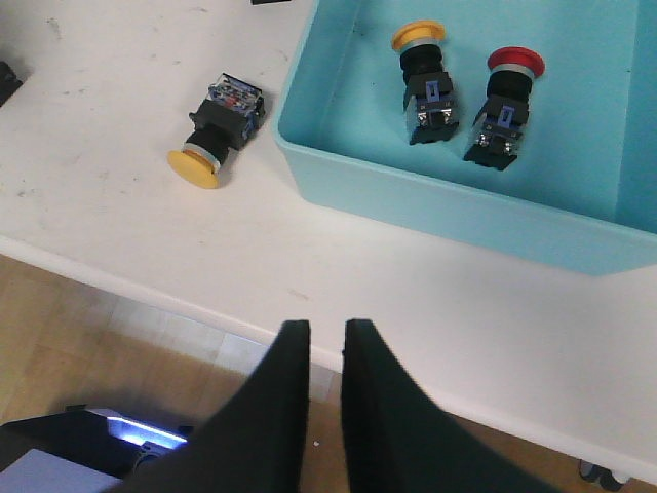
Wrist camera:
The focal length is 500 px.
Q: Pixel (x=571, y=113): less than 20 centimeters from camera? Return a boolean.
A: false
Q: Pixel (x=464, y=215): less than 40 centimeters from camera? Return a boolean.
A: true
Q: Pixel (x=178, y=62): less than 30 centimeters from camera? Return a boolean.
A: false
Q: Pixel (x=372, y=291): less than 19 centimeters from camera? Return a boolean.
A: false
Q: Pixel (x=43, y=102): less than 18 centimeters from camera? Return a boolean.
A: false
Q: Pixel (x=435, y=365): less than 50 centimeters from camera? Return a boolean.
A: true
